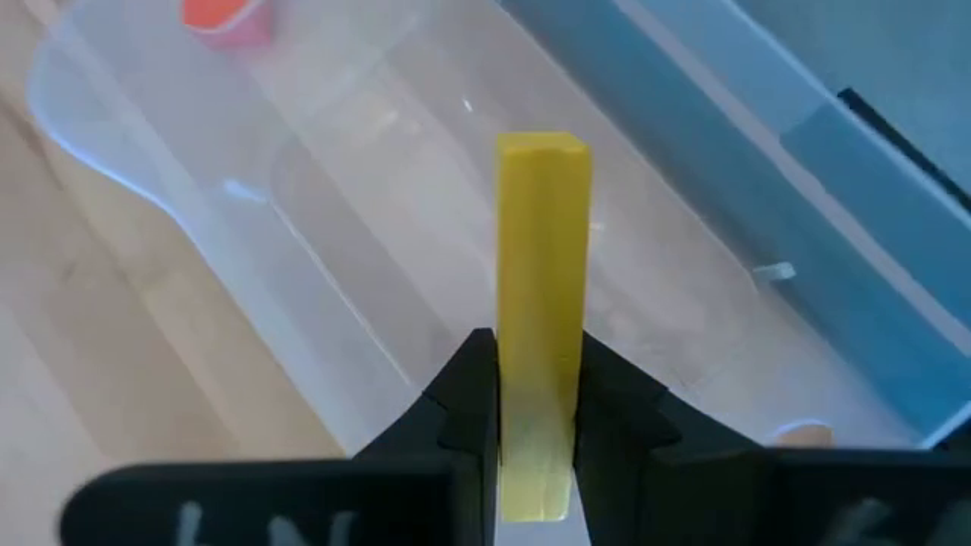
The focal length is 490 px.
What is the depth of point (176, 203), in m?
0.20
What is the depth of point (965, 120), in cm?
17.2
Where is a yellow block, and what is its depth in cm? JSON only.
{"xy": [543, 158], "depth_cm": 7.1}
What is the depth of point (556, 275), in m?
0.08
